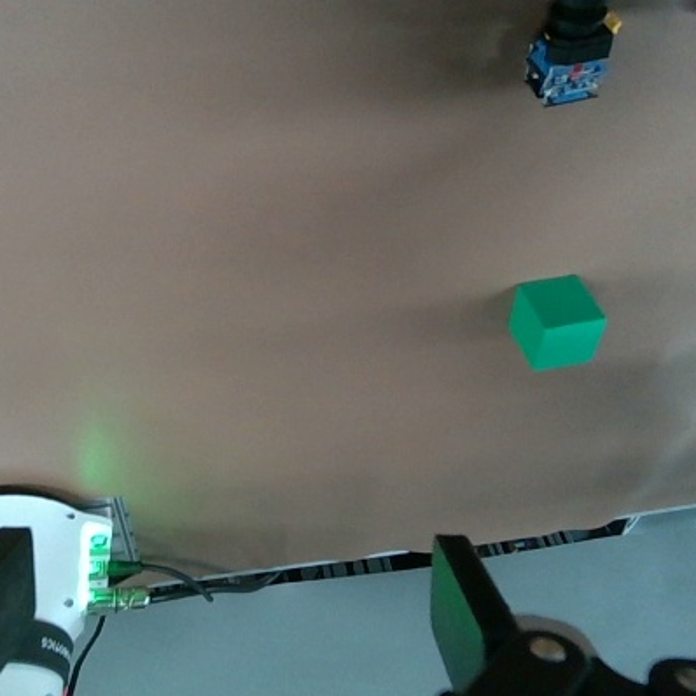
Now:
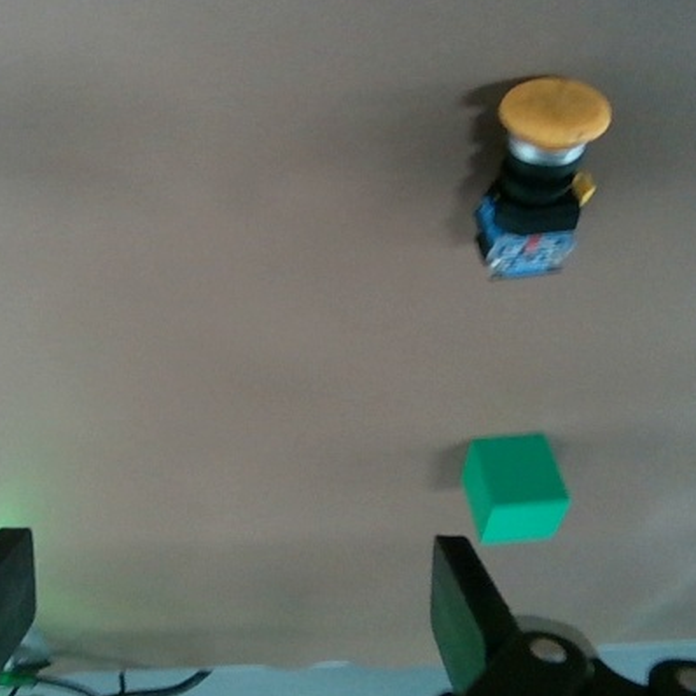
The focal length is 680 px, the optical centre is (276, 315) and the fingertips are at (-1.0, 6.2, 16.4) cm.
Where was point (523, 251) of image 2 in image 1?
[568, 79]
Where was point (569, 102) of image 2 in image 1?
out of view
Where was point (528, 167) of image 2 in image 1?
[574, 0]
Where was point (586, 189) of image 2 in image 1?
[615, 24]
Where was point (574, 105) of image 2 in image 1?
out of view
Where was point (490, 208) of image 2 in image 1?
[542, 46]
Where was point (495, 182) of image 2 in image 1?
[546, 21]
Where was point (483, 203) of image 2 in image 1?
[536, 42]
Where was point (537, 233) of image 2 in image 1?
[579, 62]
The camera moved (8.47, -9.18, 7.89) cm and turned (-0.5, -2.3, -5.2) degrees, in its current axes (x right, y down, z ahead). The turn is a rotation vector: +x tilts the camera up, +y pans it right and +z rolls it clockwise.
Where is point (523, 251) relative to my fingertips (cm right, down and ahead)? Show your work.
Match in image 1: (568, 79)
Lens distortion: small
With the camera's turn undone = (568, 79) rotated by (0.5, 2.3, 5.2) degrees = (623, 97)
Shift in y = 97 − 251 = -154 px
Pixels from centre = 97 − 315 = -218 px
Depth = (focal length × move down − pixels from centre × move ahead) ÷ shift = (680 × (-9.18) − (-218) × 7.89) ÷ (-154) = (-6242.4 − (-1720.02)) ÷ (-154) = -4522.38 ÷ (-154) = 29.4 cm
Right of the camera = (x − centre x) × depth ÷ focal length = (523 − 276) × 29.4 ÷ 680 = 10.7 cm
Down from the camera = (y − centre y) × depth ÷ focal length = (251 − 315) × 29.4 ÷ 680 = -2.8 cm
From the fingertips = (right, down, depth) − fingertips = (10.7, -2.8, 29.4) − (-1.0, 6.2, 16.4) = (11.7, -9.0, 13.0) cm
Between the fingers? no
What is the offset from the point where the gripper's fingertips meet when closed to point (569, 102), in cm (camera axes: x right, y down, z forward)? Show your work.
Match in image 1: out of view, so can't triangulate
Depth by eye ≈ 24.8 cm
Right of the camera = (x − centre x) × depth ÷ focal length = (569 − 276) × 24.8 ÷ 680 = 10.7 cm
Down from the camera = (y − centre y) × depth ÷ focal length = (102 − 315) × 24.8 ÷ 680 = -7.8 cm
From the fingertips = (right, down, depth) − fingertips = (10.7, -7.8, 24.8) − (-1.0, 6.2, 16.4) = (11.7, -14.0, 8.4) cm
Between the fingers? no
